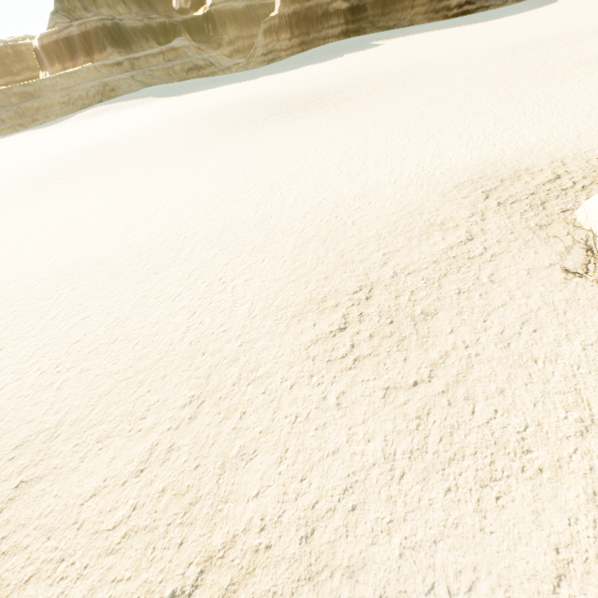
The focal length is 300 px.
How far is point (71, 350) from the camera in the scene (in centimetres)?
634

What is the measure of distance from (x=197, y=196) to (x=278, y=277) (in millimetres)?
7343

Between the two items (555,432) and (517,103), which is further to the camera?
(517,103)

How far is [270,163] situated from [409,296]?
10514mm

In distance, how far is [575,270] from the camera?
4.94 metres

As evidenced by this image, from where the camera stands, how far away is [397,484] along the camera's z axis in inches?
134

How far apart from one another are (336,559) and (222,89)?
202ft

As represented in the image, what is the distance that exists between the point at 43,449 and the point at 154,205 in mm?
10114

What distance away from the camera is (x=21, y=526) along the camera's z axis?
3.87m

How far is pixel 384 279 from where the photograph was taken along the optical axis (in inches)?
240

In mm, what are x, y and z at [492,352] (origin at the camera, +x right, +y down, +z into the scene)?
(2860, 792, 4410)

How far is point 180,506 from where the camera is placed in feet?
12.1

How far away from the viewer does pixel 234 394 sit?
4730mm

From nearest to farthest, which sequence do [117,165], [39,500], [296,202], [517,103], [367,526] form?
[367,526], [39,500], [296,202], [517,103], [117,165]

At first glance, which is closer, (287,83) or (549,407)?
(549,407)

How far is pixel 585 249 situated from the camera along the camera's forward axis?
5.18 m

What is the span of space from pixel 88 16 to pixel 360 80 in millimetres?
97435

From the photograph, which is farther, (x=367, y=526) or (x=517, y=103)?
(x=517, y=103)

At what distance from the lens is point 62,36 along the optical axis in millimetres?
76062

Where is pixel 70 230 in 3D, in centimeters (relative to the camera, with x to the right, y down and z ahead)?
(-920, -277, 1205)

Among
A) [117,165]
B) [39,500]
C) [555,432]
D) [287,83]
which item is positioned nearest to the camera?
[555,432]

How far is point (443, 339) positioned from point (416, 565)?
2.92 m

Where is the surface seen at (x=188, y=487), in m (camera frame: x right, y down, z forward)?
(-1.42, 2.41, 3.83)
